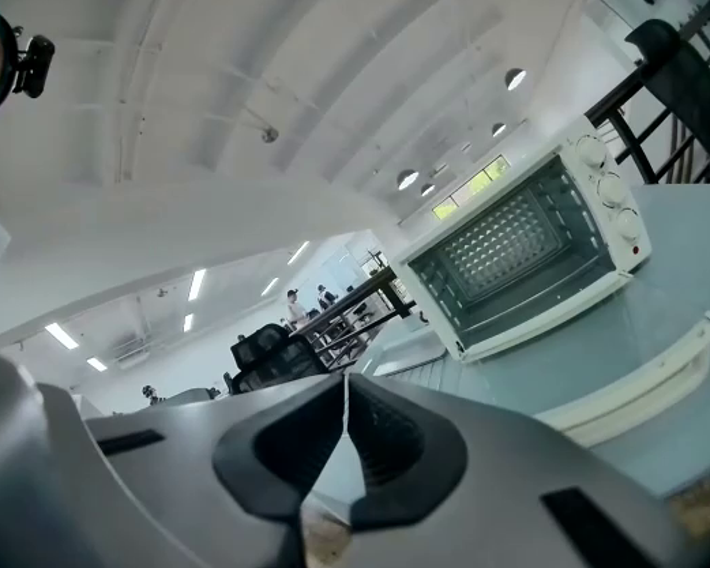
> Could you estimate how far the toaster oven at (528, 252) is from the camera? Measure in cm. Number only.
45.9
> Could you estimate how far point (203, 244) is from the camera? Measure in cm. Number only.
199.1
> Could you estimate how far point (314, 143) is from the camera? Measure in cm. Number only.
323.6
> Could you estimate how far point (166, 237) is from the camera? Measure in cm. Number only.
167.3
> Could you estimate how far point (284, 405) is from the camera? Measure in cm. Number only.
7.3
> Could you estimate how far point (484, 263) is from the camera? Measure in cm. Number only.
52.9
